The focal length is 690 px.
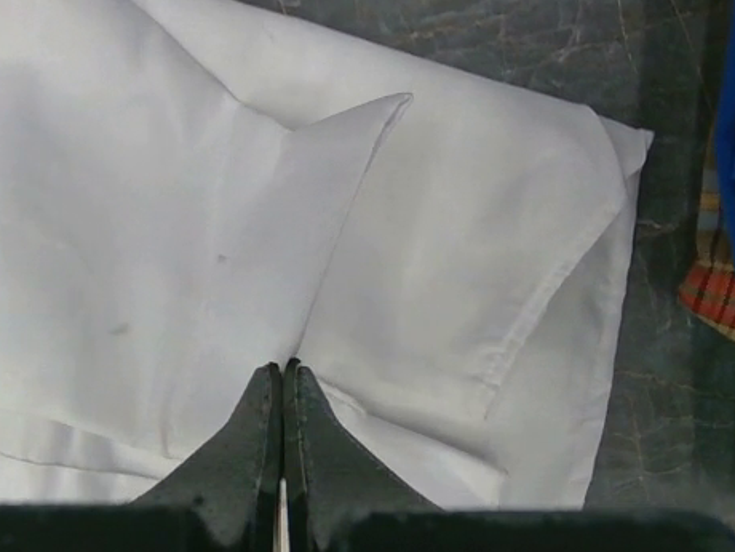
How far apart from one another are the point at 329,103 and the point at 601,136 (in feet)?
0.30

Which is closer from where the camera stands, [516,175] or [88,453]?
[88,453]

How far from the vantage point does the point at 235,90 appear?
0.23m

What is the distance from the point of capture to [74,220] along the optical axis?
0.22 meters

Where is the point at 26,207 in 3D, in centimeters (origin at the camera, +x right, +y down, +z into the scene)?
(-10.9, -2.2, 21.1)

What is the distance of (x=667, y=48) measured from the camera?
272 mm

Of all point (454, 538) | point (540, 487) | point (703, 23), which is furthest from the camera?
point (703, 23)

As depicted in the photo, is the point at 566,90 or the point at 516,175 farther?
the point at 566,90

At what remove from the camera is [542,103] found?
0.803 ft

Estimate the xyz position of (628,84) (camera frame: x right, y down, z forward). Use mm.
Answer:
(95, -70, 269)

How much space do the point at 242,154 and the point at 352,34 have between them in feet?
0.21

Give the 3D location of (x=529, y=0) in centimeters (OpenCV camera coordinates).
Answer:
(5.8, -10.0, 26.3)

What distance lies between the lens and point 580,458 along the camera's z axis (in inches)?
10.06

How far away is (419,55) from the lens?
0.26m

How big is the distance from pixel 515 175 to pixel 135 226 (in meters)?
0.13

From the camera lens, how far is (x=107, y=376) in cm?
22.0

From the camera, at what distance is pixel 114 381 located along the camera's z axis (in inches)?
8.68

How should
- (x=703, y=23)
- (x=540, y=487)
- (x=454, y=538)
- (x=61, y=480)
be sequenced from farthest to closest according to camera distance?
1. (x=703, y=23)
2. (x=540, y=487)
3. (x=61, y=480)
4. (x=454, y=538)

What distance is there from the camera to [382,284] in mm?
237

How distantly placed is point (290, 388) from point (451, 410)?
127 millimetres

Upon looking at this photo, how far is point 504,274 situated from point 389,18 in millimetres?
100

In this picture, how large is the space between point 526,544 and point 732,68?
0.23 meters

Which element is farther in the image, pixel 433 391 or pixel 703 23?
pixel 703 23
